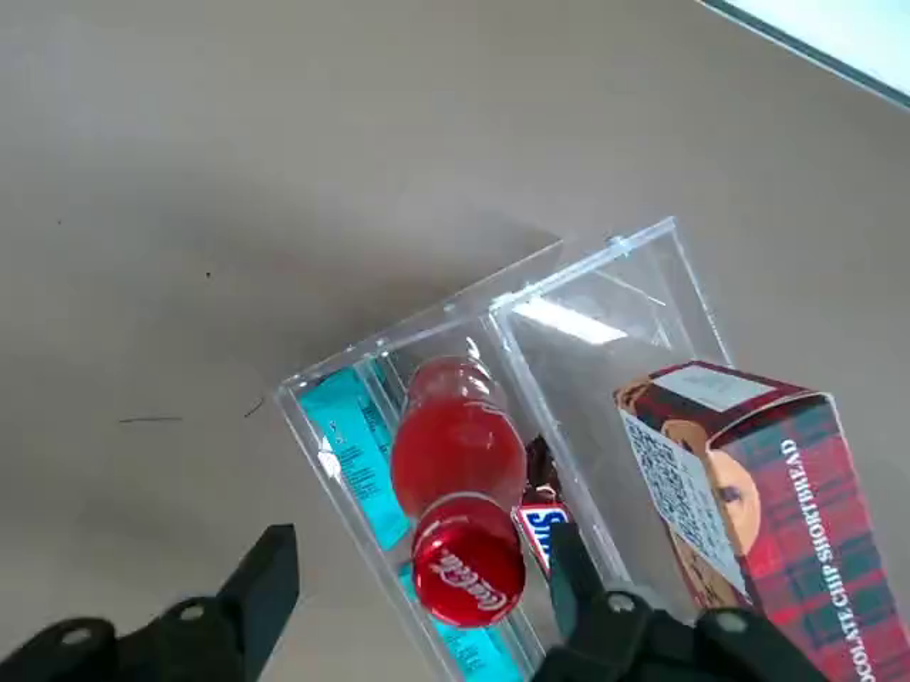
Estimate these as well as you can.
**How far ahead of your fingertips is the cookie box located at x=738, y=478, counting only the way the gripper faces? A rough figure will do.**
5 millimetres.

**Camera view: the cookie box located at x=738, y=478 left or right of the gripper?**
For the cookie box located at x=738, y=478, it's right.

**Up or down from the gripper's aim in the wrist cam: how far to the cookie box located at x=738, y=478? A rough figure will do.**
Moving 15 millimetres up aligns it.

